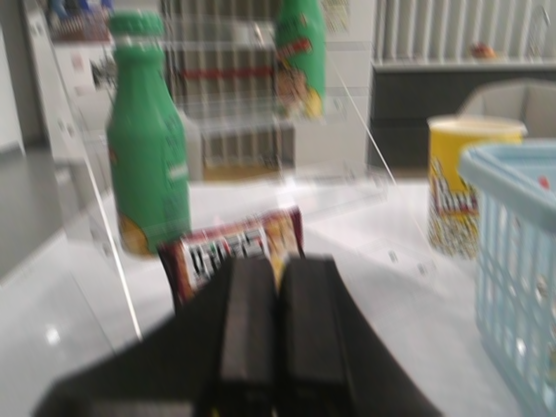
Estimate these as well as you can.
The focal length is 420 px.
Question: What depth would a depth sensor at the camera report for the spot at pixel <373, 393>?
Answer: Approximately 6.6 centimeters

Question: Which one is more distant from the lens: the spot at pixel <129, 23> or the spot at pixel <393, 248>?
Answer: The spot at pixel <393, 248>

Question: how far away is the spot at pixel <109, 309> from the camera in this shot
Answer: Approximately 48.4 centimeters

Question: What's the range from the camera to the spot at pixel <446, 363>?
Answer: Approximately 39.5 centimeters

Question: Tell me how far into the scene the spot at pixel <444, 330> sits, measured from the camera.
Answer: Approximately 44.1 centimeters

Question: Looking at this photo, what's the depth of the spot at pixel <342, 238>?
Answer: Approximately 66.0 centimeters

